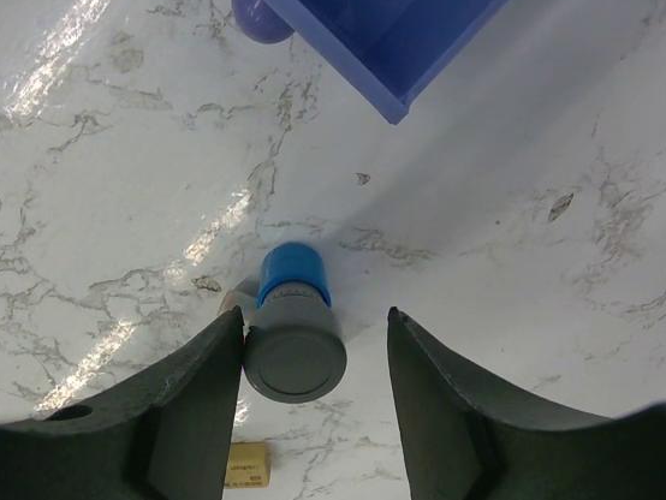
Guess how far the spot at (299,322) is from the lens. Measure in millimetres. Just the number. 133
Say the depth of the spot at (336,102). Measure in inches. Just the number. 6.8
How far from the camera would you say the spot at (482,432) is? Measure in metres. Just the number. 0.064
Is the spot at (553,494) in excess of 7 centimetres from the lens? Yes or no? No
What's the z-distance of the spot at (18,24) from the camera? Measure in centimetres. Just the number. 15.9
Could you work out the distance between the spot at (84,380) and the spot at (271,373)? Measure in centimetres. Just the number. 14.2
